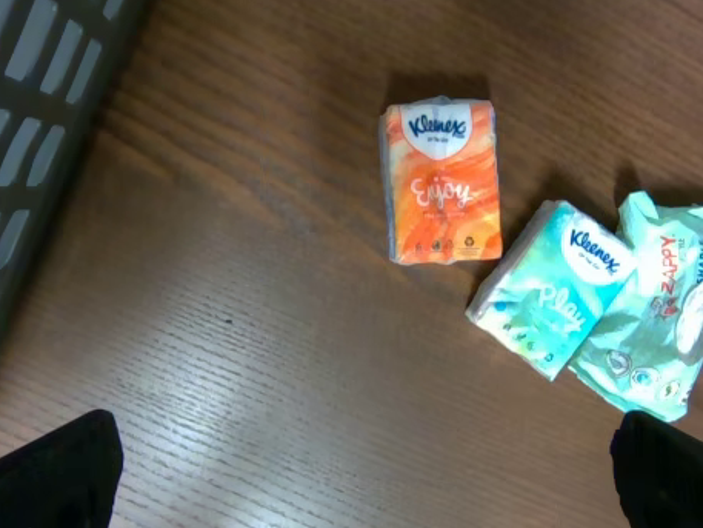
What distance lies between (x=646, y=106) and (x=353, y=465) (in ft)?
0.819

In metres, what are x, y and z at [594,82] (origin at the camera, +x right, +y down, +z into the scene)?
(0.128, -0.096, 0.259)

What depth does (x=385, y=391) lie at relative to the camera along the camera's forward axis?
268 millimetres

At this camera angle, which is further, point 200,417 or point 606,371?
point 200,417

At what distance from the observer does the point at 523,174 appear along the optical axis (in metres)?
0.261

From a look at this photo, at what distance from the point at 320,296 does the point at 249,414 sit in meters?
0.074

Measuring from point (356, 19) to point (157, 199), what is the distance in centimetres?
13.4

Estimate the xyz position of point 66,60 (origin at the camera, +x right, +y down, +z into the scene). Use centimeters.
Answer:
(-10.1, -7.2, 17.7)

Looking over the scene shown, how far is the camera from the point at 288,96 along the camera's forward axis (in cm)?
25.0

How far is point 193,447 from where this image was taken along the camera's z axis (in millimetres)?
265

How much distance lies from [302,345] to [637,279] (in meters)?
0.170

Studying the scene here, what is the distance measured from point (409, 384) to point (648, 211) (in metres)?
0.150

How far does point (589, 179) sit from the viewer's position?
0.264 m

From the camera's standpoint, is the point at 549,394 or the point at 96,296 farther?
the point at 549,394

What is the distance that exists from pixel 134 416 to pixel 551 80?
0.279 metres

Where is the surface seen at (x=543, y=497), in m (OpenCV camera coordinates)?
(0.109, 0.133, 0.280)

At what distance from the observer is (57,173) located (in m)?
0.217

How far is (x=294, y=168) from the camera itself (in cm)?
25.4

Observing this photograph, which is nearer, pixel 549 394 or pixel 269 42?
pixel 269 42

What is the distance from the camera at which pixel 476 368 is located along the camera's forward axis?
270mm

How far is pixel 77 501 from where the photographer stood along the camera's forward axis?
0.084 meters
